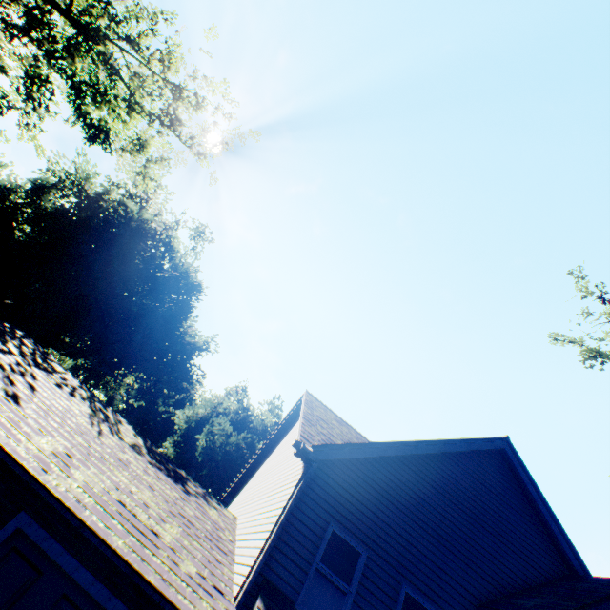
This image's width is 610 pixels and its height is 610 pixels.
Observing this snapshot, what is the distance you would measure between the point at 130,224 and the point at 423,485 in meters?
35.0

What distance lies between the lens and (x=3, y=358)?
25.2ft

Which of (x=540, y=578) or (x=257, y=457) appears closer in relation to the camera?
(x=540, y=578)

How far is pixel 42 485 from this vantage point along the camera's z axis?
4.59m

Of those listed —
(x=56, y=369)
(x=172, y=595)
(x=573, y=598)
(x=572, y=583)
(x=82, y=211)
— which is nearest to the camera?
(x=172, y=595)

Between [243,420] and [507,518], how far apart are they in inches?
1602

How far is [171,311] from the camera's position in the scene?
34.0 meters

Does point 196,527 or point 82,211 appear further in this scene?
point 82,211

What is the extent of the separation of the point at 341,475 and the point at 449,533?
320 cm

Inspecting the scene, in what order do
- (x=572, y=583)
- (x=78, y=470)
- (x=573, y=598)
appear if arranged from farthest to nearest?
(x=572, y=583) → (x=573, y=598) → (x=78, y=470)

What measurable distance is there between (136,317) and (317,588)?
91.2ft

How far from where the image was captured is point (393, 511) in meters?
7.58

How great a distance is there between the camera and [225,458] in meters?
34.4

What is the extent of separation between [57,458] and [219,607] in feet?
12.4

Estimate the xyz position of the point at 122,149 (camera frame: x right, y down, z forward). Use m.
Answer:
(-7.52, -6.42, 12.56)

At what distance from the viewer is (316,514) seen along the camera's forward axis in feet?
22.7

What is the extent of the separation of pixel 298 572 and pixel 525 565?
6411 mm

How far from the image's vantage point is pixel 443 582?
23.2 ft

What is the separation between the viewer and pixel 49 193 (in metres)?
27.3

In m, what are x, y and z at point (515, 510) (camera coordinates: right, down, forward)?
(6.14, 6.00, 8.91)

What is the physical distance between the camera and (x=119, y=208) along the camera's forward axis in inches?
1236

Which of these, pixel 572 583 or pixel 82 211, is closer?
pixel 572 583

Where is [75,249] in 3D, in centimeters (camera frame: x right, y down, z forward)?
(-2342, -570, 3116)
